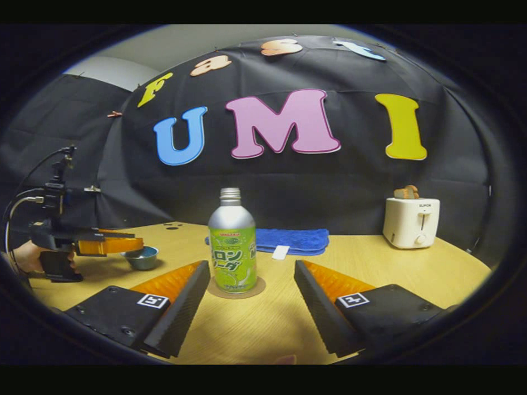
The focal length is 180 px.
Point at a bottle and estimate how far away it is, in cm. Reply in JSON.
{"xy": [231, 223], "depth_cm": 22.8}
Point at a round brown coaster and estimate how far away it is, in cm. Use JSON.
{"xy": [259, 288], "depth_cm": 26.6}
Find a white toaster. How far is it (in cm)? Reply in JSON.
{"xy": [404, 215], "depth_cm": 30.8}
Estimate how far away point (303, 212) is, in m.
0.554
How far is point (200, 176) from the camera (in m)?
0.660
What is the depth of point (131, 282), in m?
0.242
